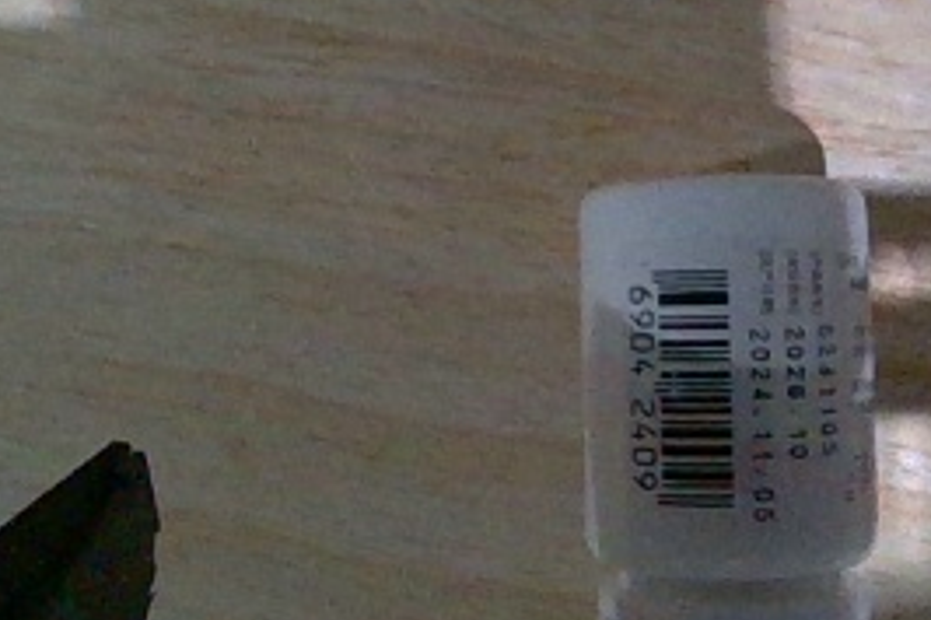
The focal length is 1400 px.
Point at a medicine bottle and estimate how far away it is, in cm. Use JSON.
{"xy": [733, 474], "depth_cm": 12.9}
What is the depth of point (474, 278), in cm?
16.2
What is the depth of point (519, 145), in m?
0.16
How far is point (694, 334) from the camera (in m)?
0.13
